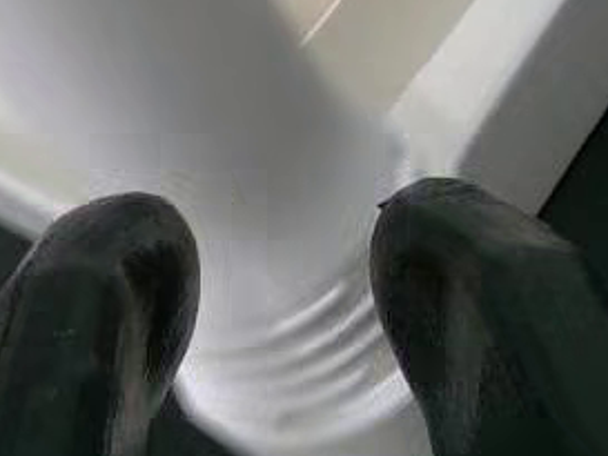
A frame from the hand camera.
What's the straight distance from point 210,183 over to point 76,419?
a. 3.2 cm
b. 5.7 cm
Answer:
b
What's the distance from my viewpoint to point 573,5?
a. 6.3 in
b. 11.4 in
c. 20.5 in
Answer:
a
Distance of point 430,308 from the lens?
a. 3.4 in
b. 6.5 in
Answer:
a
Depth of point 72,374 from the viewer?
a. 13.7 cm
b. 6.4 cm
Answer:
b
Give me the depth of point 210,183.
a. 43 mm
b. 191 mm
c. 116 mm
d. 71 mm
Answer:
c
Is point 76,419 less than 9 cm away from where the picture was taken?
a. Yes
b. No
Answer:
a
